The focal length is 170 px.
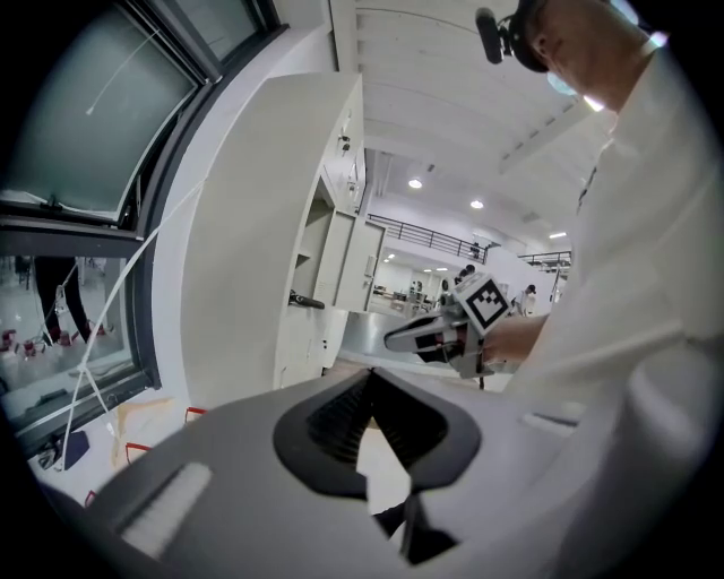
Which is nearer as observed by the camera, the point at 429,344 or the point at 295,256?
the point at 429,344

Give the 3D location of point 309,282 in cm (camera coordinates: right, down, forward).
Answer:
(-22.8, -2.6, 70.0)

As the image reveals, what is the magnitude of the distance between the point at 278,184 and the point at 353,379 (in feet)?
1.67

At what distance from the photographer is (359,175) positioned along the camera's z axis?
36.75 inches

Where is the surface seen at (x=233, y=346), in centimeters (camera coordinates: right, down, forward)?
(-38.8, 17.5, 42.3)

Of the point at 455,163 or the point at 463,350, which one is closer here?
the point at 463,350

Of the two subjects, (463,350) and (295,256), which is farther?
(295,256)

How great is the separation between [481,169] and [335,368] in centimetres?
292.1

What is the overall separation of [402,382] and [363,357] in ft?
6.51

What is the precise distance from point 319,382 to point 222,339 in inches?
21.28

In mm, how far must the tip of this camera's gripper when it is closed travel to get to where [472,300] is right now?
175

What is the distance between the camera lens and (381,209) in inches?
231.83

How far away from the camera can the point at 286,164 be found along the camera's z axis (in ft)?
1.29

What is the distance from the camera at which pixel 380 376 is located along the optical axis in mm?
97

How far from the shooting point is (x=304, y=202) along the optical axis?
40.0 cm

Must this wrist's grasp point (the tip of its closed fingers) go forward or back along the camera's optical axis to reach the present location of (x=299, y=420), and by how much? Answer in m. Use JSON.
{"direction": "back", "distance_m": 0.058}

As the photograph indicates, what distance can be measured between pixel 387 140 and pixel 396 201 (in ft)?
15.09

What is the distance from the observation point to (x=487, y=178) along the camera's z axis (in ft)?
5.75

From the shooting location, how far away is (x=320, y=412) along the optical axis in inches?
2.42

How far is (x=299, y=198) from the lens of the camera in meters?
0.40

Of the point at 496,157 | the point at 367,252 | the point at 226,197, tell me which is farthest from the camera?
the point at 496,157

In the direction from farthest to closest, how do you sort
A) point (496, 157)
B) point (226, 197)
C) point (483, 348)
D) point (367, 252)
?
point (496, 157), point (367, 252), point (226, 197), point (483, 348)

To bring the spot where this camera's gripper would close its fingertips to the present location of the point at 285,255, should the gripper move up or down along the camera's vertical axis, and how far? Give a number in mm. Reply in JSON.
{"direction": "up", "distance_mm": 138}

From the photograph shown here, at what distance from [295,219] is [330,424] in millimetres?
442

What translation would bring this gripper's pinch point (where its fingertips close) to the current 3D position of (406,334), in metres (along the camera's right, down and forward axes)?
(0.057, 0.016, 0.137)

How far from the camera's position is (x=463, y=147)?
144.7cm

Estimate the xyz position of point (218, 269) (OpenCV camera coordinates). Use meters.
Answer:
(-0.425, -0.055, 0.412)
